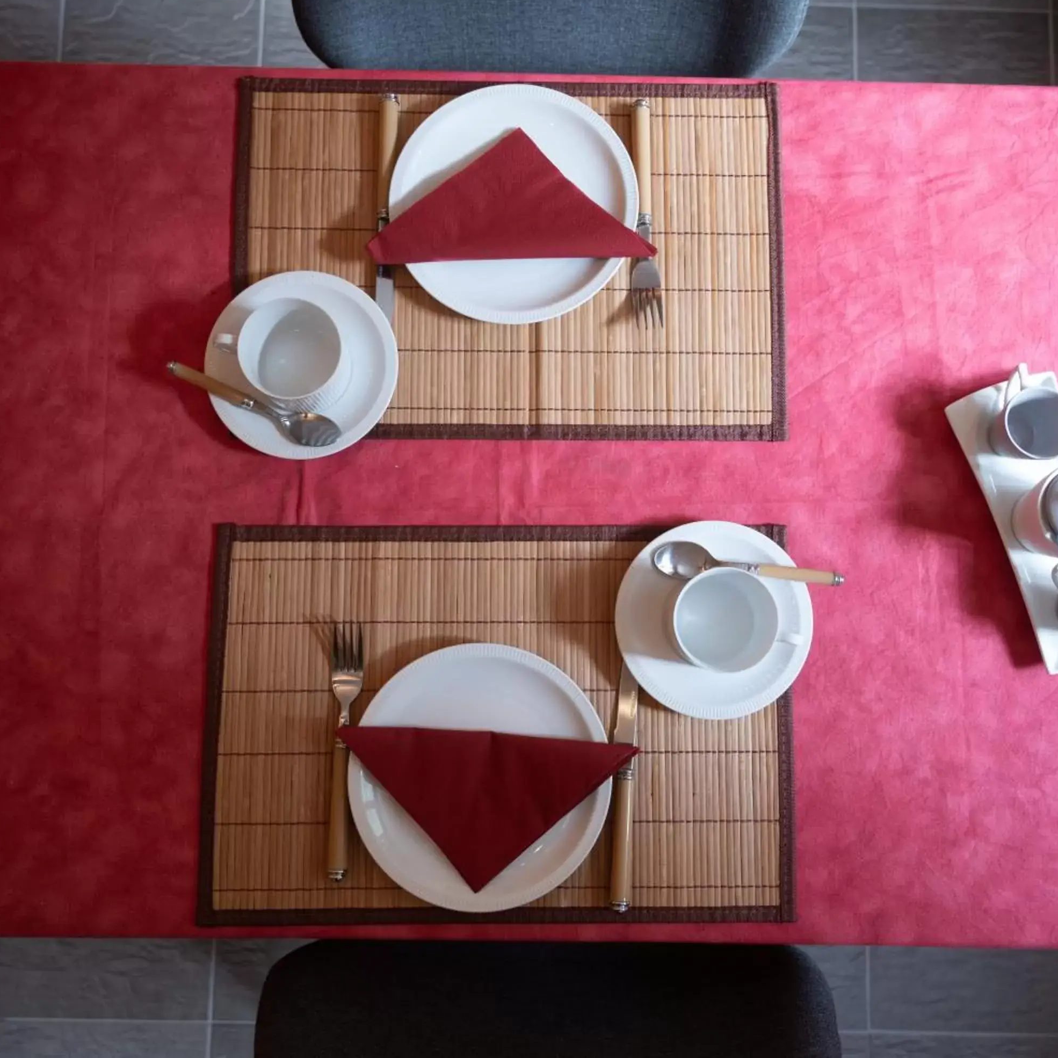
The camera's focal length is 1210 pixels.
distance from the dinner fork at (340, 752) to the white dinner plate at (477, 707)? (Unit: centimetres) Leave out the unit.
11.2
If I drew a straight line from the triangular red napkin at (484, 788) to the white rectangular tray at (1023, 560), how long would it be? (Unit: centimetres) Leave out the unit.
46.3
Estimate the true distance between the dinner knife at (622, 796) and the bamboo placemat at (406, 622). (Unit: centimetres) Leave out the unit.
21.7
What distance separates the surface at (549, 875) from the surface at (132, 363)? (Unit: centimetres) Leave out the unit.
52.8
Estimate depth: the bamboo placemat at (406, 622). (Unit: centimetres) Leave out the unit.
96.4
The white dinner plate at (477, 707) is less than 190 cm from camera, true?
Yes
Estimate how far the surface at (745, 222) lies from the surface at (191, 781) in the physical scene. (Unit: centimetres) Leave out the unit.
63.7
